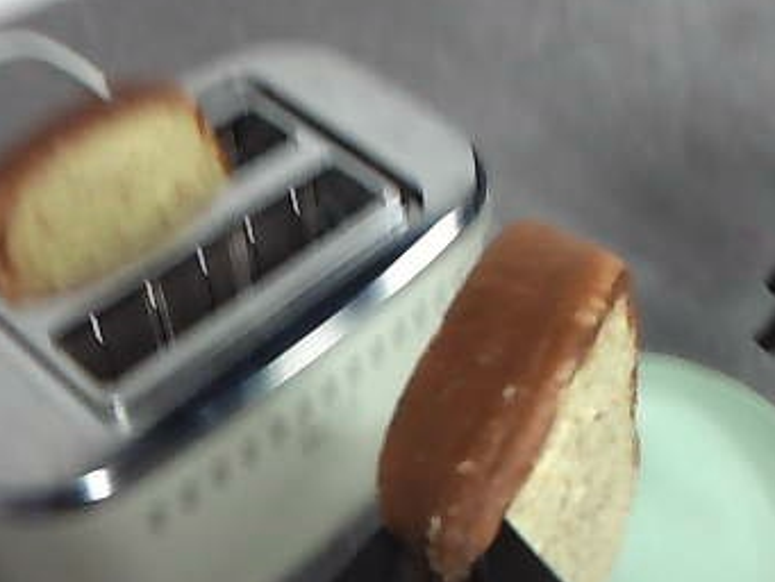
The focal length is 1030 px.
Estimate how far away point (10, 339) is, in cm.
37.1
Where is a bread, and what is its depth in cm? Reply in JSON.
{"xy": [114, 173], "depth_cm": 39.9}
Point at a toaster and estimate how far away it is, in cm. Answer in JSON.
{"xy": [139, 446], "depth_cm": 34.8}
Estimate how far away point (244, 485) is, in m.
0.398
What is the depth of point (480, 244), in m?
0.449
